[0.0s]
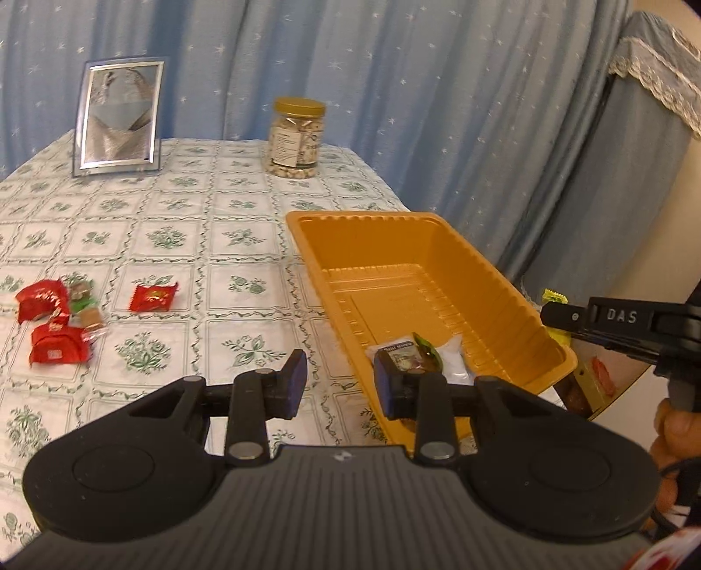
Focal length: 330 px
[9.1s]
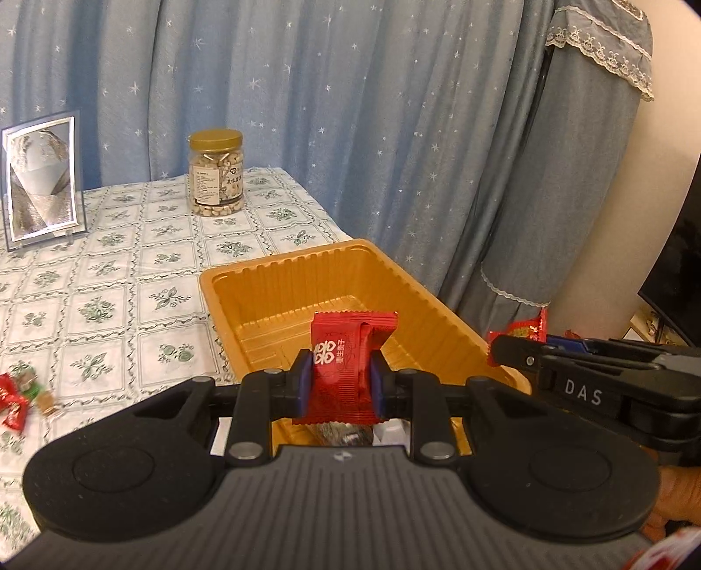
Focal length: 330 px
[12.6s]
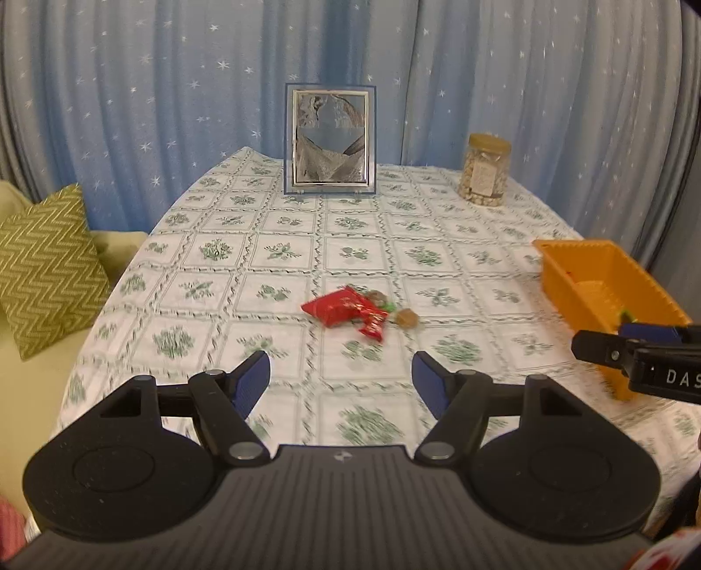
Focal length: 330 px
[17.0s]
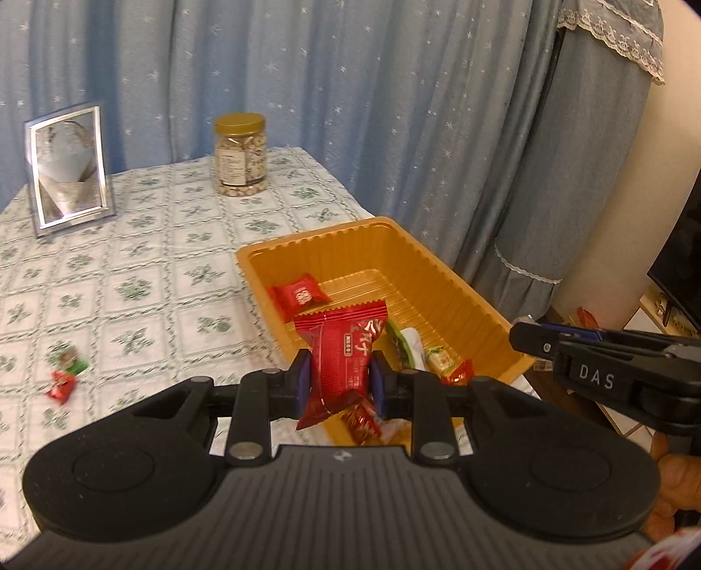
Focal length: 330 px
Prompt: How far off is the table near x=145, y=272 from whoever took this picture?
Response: Approximately 39.1 centimetres

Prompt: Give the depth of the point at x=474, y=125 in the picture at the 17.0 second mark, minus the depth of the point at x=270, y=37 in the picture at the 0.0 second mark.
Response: 45.0 centimetres

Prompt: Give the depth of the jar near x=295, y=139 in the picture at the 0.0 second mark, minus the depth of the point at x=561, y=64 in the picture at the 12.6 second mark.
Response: -15.2 centimetres

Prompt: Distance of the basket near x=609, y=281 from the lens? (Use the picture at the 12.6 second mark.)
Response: Approximately 42.0 centimetres

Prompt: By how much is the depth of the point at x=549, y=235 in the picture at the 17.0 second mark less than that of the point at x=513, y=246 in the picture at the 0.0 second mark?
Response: 20.2 centimetres

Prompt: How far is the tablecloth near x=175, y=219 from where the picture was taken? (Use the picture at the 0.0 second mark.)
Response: Approximately 39.4 centimetres

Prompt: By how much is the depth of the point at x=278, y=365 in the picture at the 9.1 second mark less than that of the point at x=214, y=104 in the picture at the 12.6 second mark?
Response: 42.5 centimetres

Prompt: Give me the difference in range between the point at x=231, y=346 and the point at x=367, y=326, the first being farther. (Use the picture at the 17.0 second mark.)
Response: Approximately 17.6 centimetres

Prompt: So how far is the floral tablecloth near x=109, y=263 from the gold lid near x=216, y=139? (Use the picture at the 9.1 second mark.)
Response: Approximately 26.0 centimetres

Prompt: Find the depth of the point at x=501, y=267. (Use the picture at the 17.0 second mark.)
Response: Approximately 125.8 centimetres

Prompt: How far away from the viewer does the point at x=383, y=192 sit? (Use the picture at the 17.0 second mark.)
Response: Approximately 103.5 centimetres

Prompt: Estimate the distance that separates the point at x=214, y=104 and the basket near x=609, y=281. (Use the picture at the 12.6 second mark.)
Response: Approximately 97.7 centimetres

